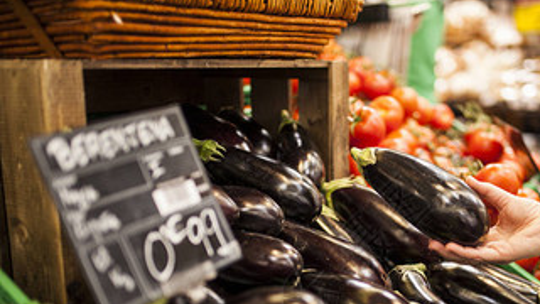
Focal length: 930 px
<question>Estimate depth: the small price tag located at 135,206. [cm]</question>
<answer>82.8 centimetres.</answer>
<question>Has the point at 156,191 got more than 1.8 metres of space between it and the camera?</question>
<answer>No.</answer>
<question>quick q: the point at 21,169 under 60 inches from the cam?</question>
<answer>Yes.</answer>
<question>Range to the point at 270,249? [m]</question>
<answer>0.961 metres.</answer>
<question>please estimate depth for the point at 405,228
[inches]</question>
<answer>44.8 inches.</answer>
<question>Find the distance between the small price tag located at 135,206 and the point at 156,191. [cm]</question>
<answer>2.5 centimetres.</answer>
